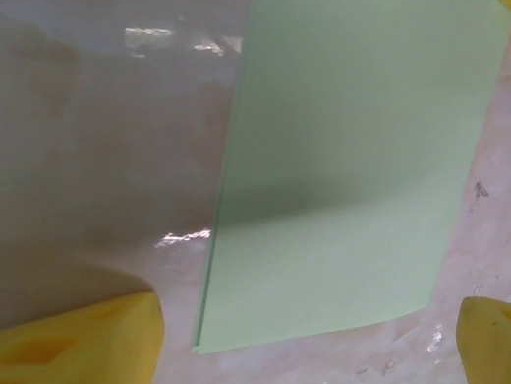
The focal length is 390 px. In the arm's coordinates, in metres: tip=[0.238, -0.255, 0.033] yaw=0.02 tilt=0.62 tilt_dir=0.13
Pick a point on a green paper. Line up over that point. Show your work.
Green paper: pixel (376, 36)
Where the gripper would land: (269, 270)
Error right in the image: about 0.035 m
Error up in the image: about 0.062 m
Image right, in the arm's axes = (cos(yaw), sin(yaw)) = (cos(0.02), sin(0.02)) = (1.000, 0.020)
Image up, in the arm's axes = (-sin(yaw), cos(yaw)) = (-0.020, 1.000)
Move = error right * image right + error up * image up = 0.035 * (1.000, 0.020) + 0.062 * (-0.020, 1.000) = (0.034, 0.063) m
Target = tip + move = (0.238, -0.255) + (0.034, 0.063) = (0.272, -0.192) m
Distance to move = sqrt(0.034^2 + 0.063^2) = 0.072 m
Lined up to begin with (within 0.02 m)? 0.072 >= 0.02, so no
